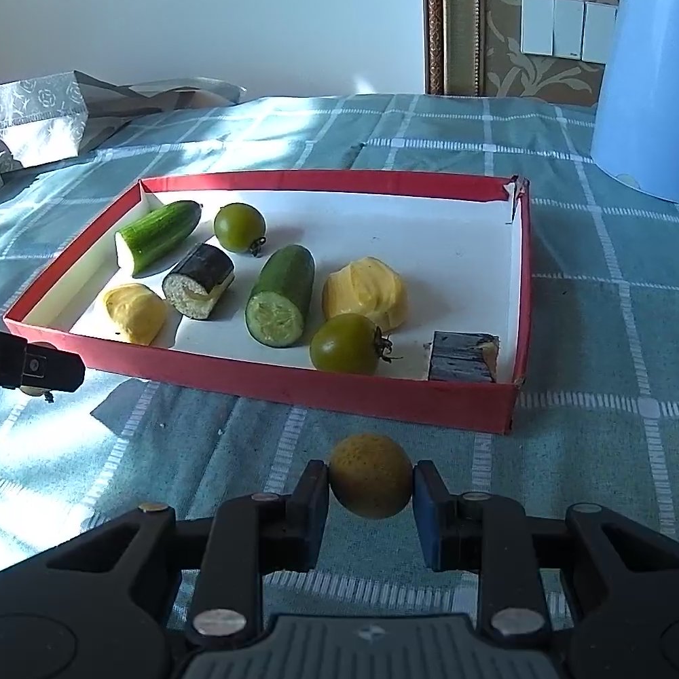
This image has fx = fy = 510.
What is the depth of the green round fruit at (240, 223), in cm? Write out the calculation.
Physical span ~ 3.4 cm
Endpoints: (237, 252), (243, 203)
Span in the image = sqrt((243 - 237)**2 + (252 - 203)**2) = 49 px
Depth = focal length * physical span / span in the image = 510 * 3.4 / 49 = 35.4 cm
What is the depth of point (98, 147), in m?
0.561
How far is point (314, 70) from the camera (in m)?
0.697
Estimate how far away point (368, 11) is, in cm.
61.1
